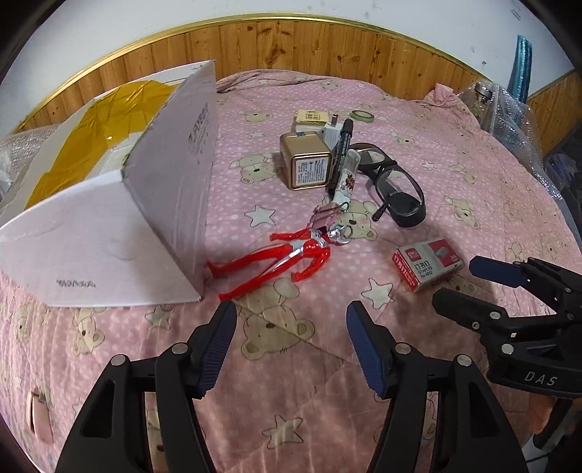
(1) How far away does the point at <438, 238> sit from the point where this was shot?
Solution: 18.6 centimetres.
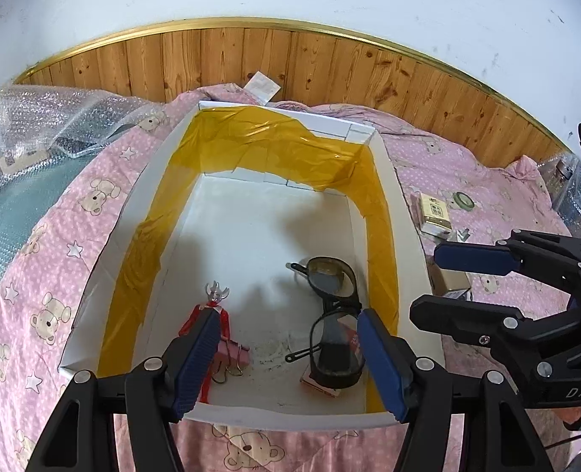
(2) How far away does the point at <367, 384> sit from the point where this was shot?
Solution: 21.1 centimetres.
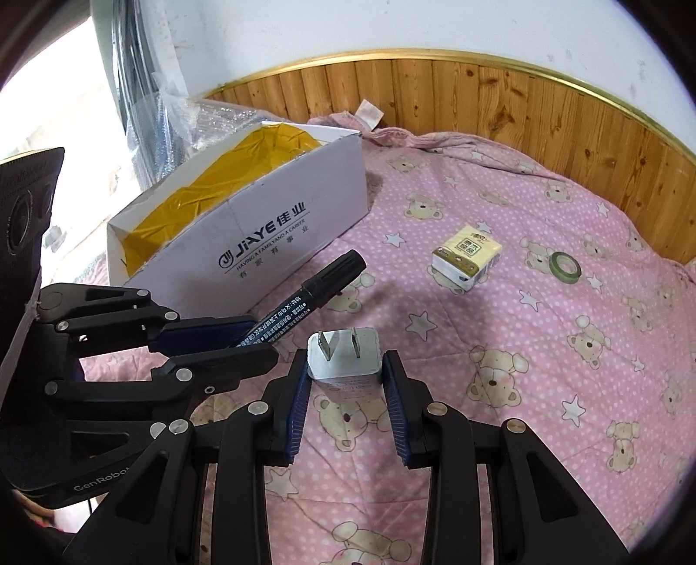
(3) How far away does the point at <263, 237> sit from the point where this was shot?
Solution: 25.0 centimetres.
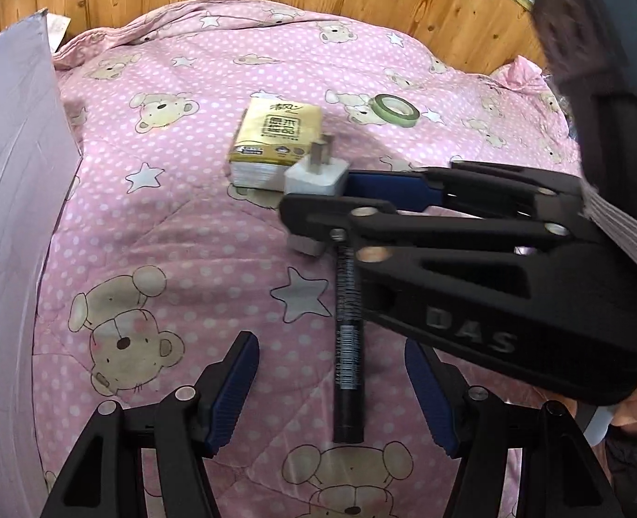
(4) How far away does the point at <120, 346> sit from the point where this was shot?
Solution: 10.5 centimetres.
